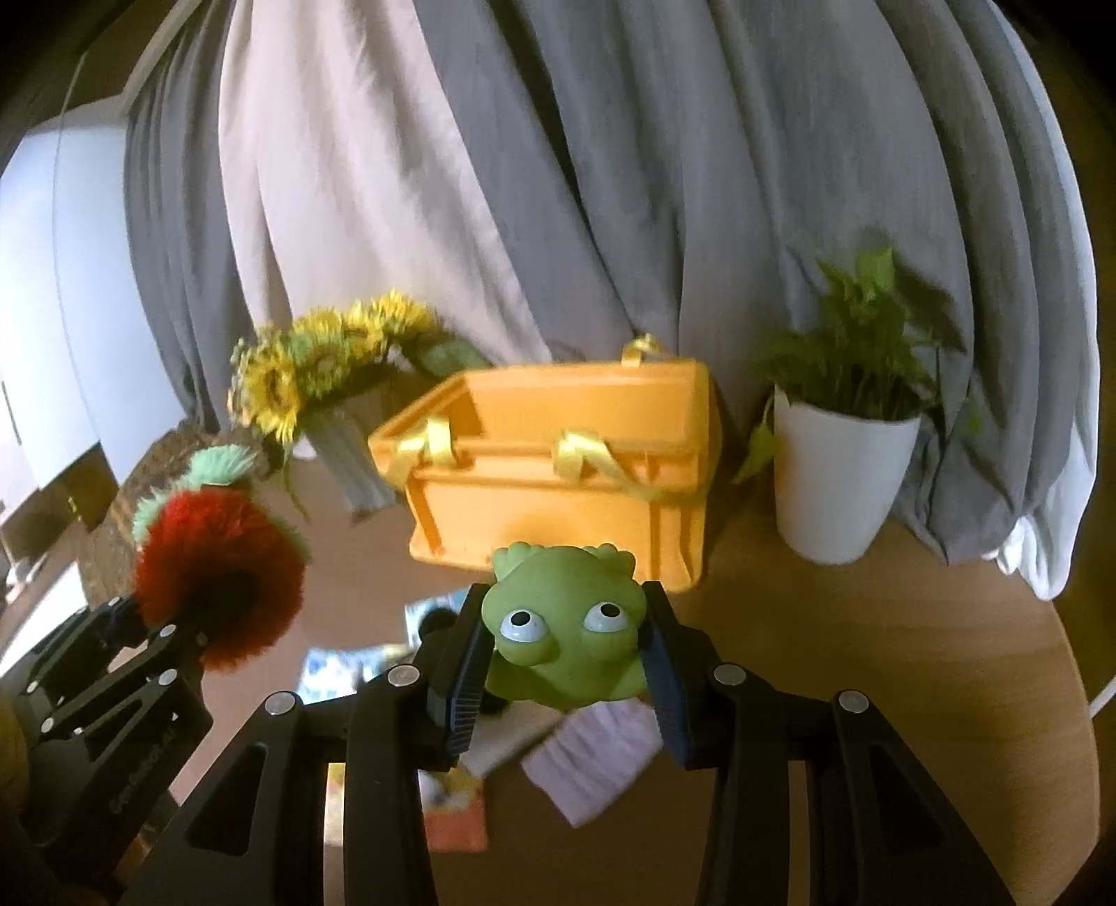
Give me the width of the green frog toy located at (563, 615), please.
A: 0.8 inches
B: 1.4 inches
B

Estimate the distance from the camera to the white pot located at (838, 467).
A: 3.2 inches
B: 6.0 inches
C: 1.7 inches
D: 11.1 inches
D

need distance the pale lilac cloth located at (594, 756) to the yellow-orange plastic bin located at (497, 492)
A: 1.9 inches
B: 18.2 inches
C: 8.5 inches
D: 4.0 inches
C

